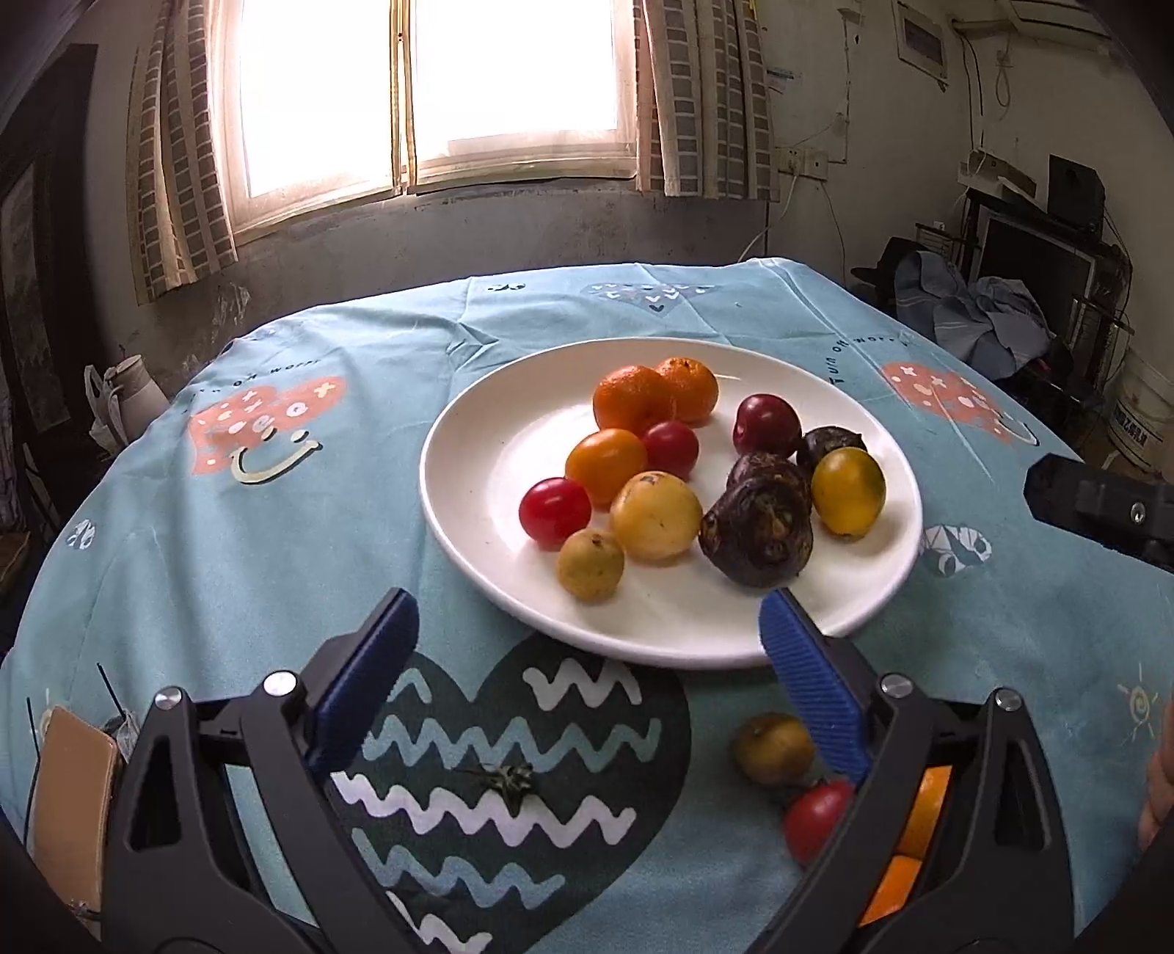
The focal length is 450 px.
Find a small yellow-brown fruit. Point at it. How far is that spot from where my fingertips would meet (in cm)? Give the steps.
Where the fingertips would meet: pixel (585, 583), depth: about 13.1 cm
Small yellow-brown fruit: pixel (591, 567), depth: about 16.4 cm
Forward = object depth - fingertip depth = 16.4 - 13.1 = 3.3 cm
Right of the fingertips: about 0.2 cm
Down from the fingertips: about 0.3 cm
Distance = sqrt(forward^2 + right^2 + down^2) = sqrt(3.3^2 + 0.2^2 + 0.3^2) = 3.3 cm
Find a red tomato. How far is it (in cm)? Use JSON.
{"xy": [815, 820], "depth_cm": 8.7}
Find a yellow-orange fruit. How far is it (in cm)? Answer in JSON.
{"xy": [847, 491], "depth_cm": 18.2}
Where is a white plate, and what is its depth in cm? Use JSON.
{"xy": [490, 412], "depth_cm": 26.2}
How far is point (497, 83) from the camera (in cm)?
74.8
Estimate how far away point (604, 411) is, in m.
0.241
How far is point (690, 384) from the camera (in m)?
0.263
